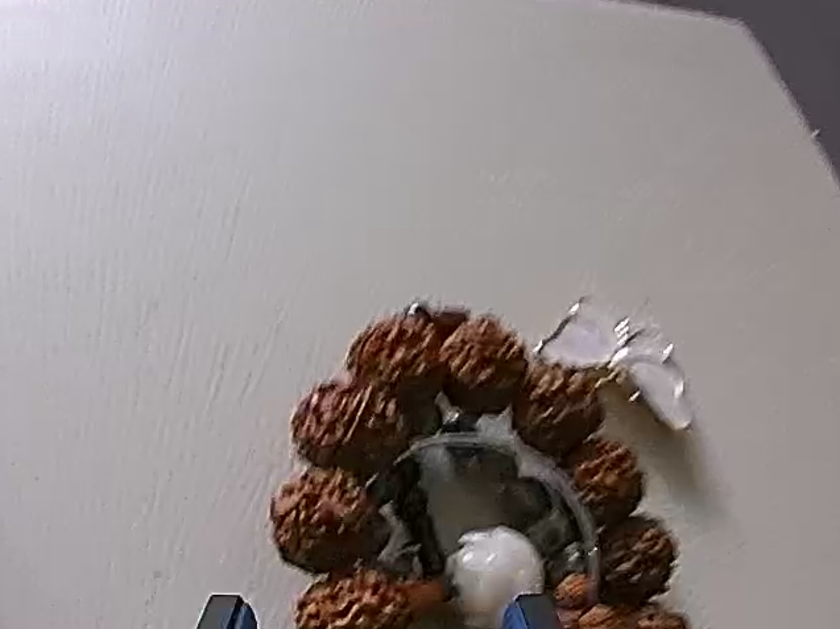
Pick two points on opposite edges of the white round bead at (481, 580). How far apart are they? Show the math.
Physical span ≈ 1.7 cm
Edges: (455, 605), (526, 540)
Span in the image = √((526 - 455)² + (605 - 540)²) = 96 px
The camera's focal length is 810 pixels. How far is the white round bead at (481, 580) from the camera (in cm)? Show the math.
Distance = focal length · physical span / span in the image = 810 · 1.7 / 96 = 14.3 cm
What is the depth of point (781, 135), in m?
0.244
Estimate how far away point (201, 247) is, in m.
0.176
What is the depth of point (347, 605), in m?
0.128
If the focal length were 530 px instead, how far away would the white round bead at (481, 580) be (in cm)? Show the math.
Distance = focal length · physical span / span in the image = 530 · 1.7 / 96 = 9.4 cm
